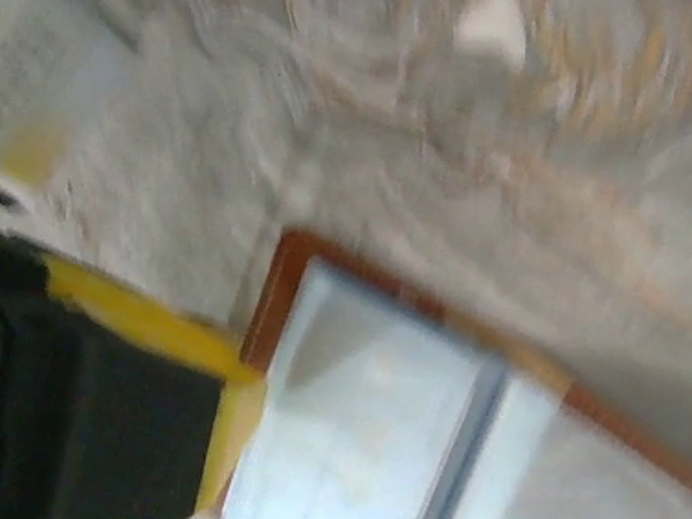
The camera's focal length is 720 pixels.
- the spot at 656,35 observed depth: 164mm.
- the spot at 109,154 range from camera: 270mm.
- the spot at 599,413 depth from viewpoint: 172mm.
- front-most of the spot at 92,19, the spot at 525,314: The spot at 92,19.
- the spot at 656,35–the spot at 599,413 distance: 92mm.
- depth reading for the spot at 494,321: 190mm.
